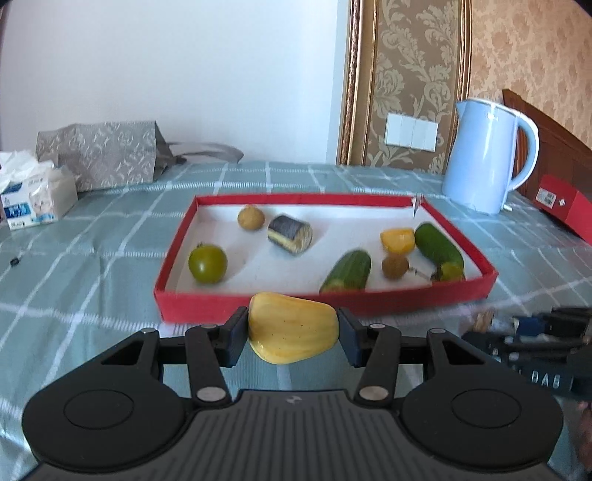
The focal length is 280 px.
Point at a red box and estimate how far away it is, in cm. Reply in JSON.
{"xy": [184, 308], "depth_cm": 18.7}
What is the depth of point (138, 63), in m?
0.563
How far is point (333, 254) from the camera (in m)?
0.297
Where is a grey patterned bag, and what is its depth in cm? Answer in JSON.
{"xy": [110, 154], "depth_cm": 41.7}
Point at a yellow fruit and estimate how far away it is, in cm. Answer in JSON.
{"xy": [288, 329], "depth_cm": 13.2}
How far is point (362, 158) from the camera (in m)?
0.708
